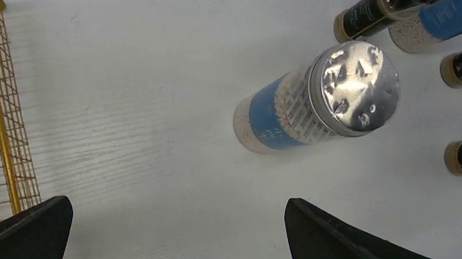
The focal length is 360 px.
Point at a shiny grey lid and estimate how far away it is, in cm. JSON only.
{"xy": [355, 79], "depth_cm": 21.1}
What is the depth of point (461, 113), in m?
0.416
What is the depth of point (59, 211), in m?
0.137
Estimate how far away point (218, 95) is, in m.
0.349
